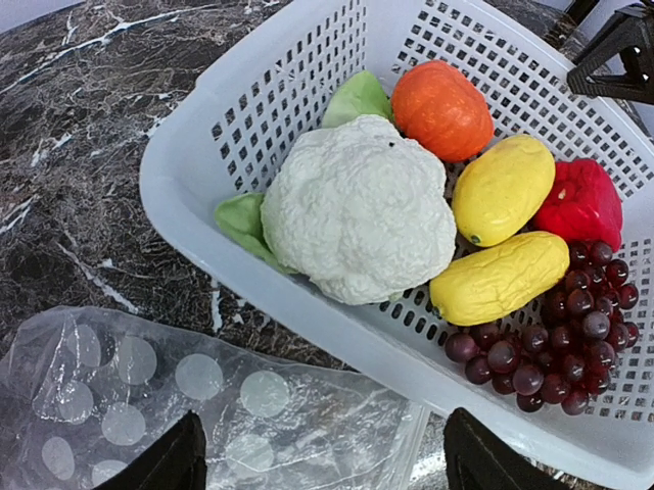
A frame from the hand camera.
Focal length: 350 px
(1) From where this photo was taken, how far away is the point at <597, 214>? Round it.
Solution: It's 20 centimeters away.
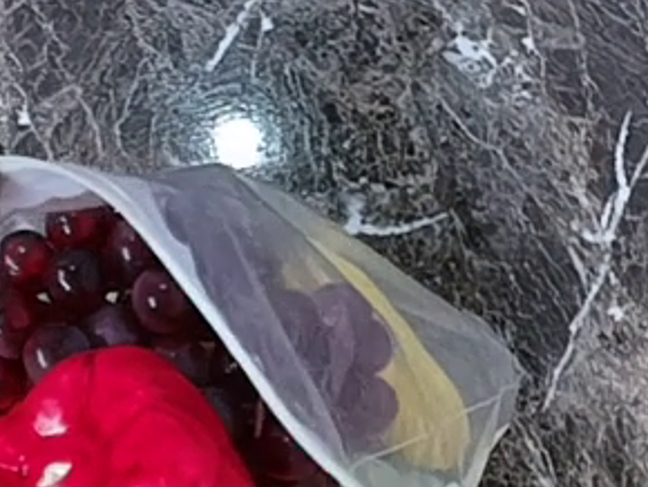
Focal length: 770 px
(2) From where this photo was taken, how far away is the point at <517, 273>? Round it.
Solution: It's 37 centimeters away.
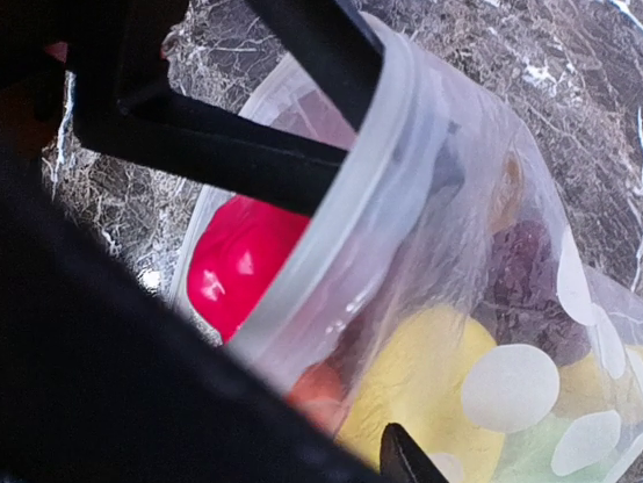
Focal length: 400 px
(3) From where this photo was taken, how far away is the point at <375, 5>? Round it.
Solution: It's 31 centimeters away.
